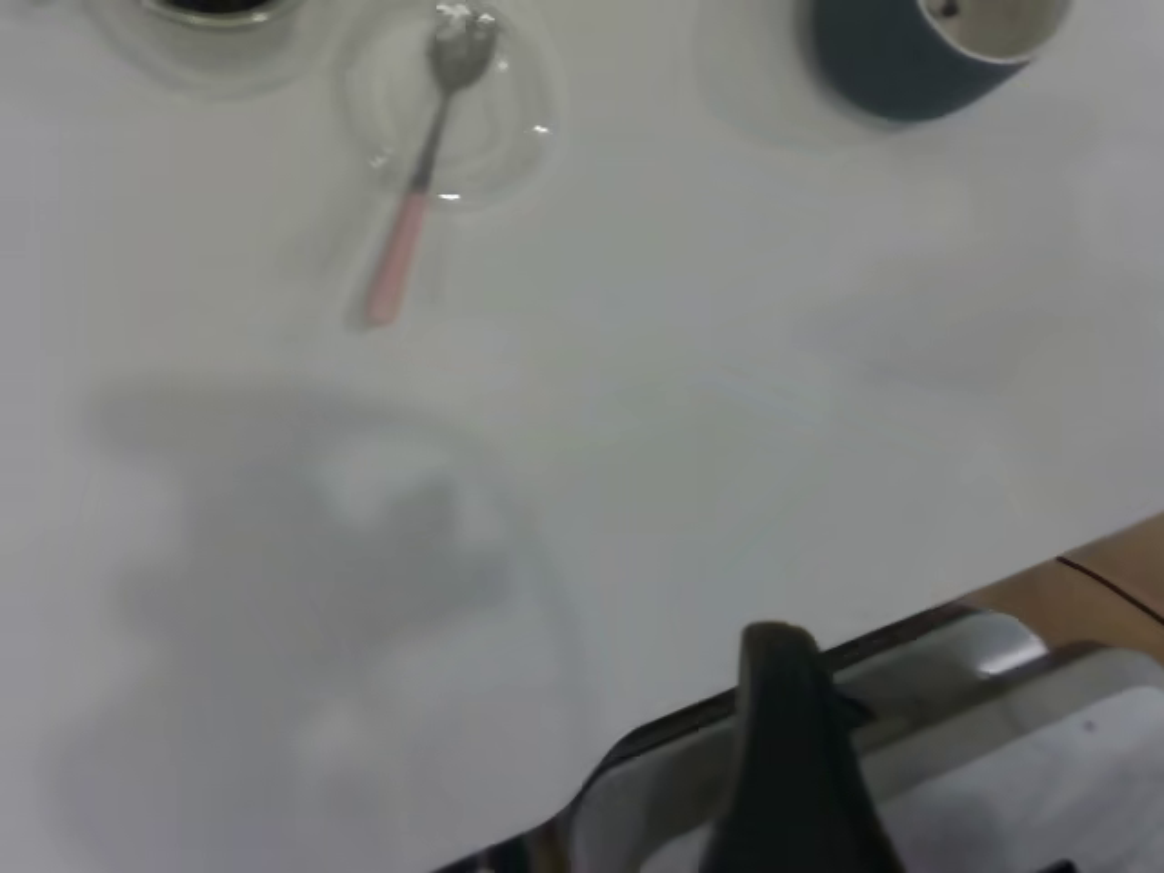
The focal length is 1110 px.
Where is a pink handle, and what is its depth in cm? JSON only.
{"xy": [386, 299], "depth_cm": 48.4}
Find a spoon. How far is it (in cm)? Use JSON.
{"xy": [462, 44], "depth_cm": 48.9}
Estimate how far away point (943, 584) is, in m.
0.558
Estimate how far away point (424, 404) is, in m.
0.489
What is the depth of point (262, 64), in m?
0.467
